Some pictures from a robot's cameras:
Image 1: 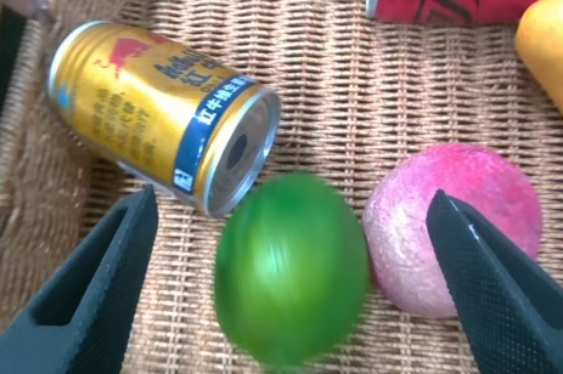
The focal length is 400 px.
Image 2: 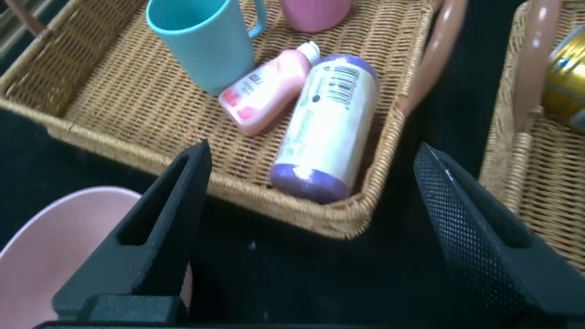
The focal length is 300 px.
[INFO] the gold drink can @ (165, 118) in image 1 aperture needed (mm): 63
